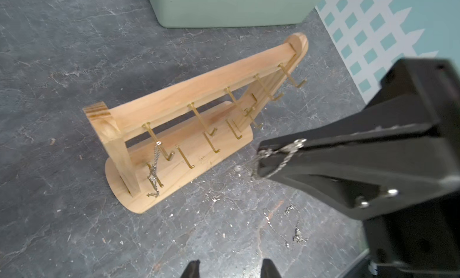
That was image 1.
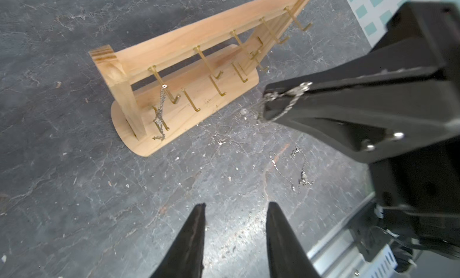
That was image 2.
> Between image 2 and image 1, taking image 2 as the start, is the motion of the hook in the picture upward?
No
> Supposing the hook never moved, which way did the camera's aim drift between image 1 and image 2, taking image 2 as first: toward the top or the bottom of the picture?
The top
